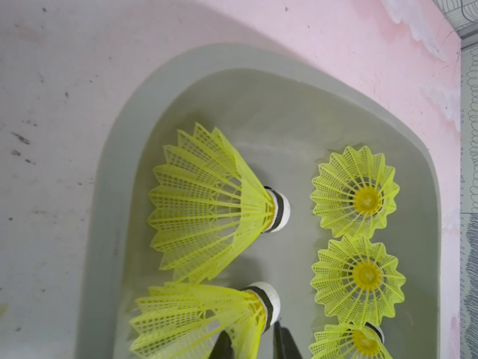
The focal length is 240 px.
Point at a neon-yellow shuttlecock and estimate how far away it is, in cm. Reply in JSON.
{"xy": [356, 189], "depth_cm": 19.3}
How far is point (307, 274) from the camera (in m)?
0.194
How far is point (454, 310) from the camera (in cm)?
43.2
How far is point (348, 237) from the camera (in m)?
0.187
